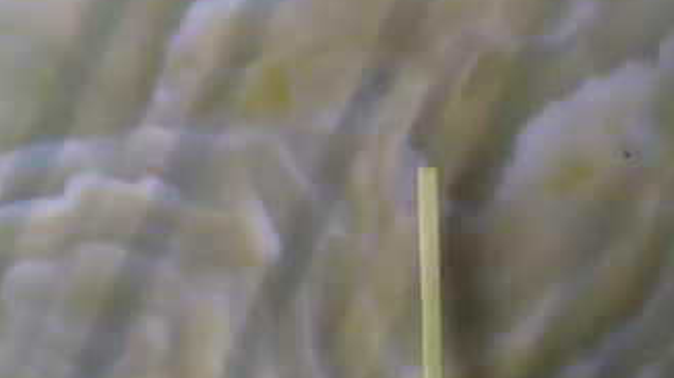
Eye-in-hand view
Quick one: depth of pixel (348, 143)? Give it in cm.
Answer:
About 27.3 centimetres
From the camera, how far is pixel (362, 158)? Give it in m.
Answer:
About 0.272 metres
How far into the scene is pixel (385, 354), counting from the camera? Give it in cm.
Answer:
About 27.2 centimetres
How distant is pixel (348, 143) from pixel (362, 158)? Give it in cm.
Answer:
About 0.6 centimetres
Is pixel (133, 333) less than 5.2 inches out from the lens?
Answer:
Nope
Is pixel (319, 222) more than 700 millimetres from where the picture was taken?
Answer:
Nope
